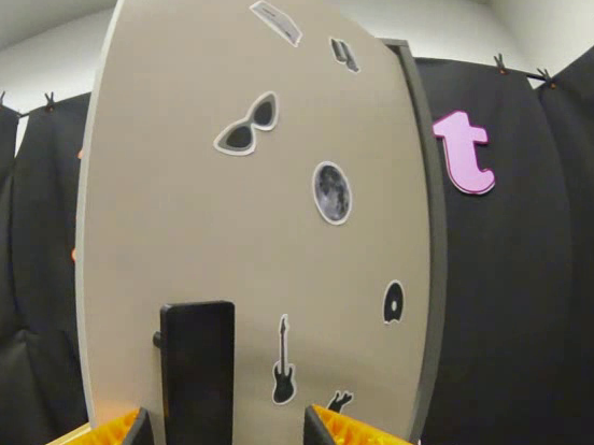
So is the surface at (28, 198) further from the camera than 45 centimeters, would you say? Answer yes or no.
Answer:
yes
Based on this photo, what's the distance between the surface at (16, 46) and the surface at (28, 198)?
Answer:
In the real scene, the surface at (16, 46) and the surface at (28, 198) are separated by 134.7 centimeters, point to point.
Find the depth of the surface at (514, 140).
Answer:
Seen from the camera, the surface at (514, 140) lies at a depth of 81.5 centimeters.
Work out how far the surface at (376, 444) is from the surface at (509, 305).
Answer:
The direct distance between the surface at (376, 444) and the surface at (509, 305) works out to 83.4 centimeters.
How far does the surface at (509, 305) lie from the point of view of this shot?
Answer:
The surface at (509, 305) sits 74.9 centimeters from the camera.
